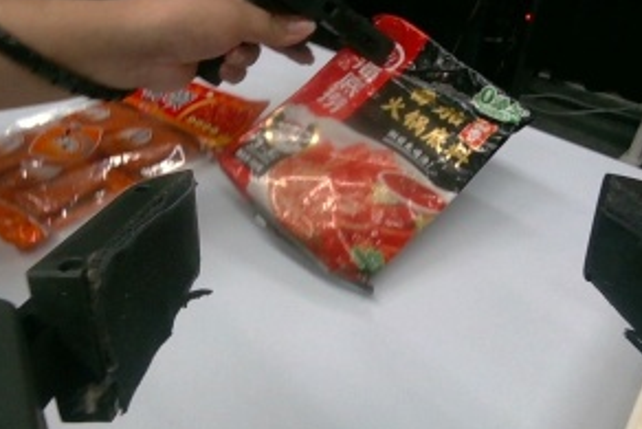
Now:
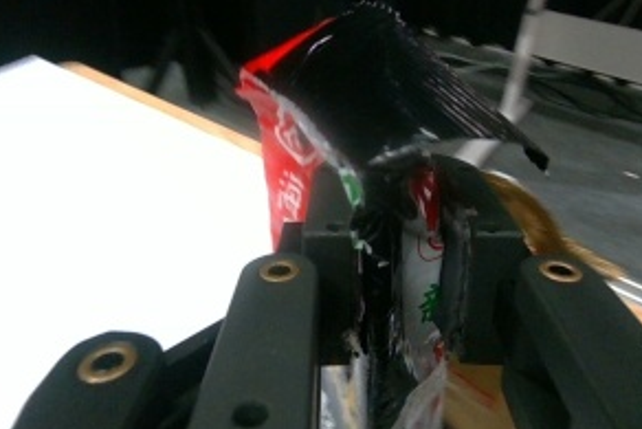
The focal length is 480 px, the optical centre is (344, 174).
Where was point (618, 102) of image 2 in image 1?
out of view
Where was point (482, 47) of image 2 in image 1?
[597, 93]
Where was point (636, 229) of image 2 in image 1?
out of view
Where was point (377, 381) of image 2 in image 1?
moved
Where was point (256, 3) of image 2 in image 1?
hidden
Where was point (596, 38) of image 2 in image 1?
out of view
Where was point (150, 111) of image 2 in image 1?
hidden
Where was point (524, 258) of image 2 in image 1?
on the gripper
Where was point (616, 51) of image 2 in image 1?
out of view
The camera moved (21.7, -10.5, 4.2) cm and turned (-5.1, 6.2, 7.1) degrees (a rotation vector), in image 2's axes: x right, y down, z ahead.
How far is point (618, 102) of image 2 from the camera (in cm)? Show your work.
In image 1: out of view, so can't triangulate
Estimated depth ≈ 179.4 cm
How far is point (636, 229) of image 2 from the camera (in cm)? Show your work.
In image 1: out of view, so can't triangulate
Estimated depth ≈ 130.2 cm
